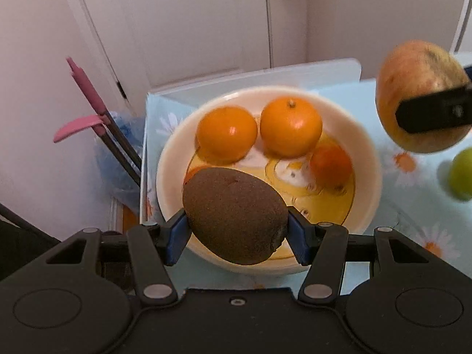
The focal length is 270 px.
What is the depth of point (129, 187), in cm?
87.7
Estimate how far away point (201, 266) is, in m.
0.214
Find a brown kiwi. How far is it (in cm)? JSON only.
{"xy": [234, 212], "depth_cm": 12.9}
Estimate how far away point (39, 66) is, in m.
0.671
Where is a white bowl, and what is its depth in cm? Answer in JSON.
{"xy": [339, 125], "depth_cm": 26.6}
